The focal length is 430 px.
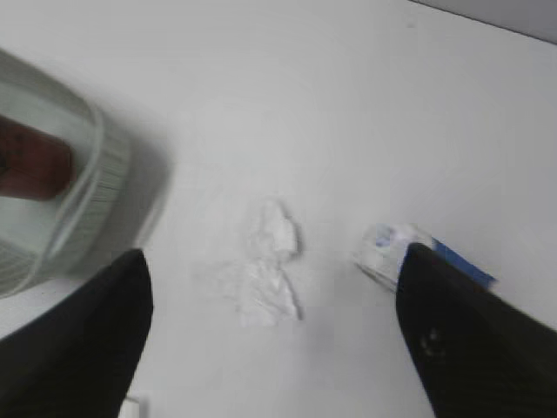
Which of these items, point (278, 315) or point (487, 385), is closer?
point (487, 385)

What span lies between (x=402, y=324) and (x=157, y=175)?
29.0 cm

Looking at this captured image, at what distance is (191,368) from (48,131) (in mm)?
237

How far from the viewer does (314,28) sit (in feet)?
1.210

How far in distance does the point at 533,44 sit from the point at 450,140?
105mm

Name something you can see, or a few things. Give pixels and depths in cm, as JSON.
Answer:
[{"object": "basket", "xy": [101, 188], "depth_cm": 32.6}]

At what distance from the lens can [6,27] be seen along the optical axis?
385 mm

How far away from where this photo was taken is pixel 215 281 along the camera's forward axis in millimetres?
357

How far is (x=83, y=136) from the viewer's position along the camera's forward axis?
0.374 m

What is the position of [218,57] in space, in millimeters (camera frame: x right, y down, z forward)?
(-54, -118, 372)

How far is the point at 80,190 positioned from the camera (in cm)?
30.8

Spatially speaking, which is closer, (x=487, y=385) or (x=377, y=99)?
(x=487, y=385)

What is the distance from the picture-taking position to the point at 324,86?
1.195 feet

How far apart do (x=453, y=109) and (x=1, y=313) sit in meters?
0.419

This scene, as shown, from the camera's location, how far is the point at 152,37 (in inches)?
14.81

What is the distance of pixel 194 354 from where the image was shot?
355 millimetres

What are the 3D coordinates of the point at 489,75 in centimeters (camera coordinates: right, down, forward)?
(17.3, -9.7, 35.6)
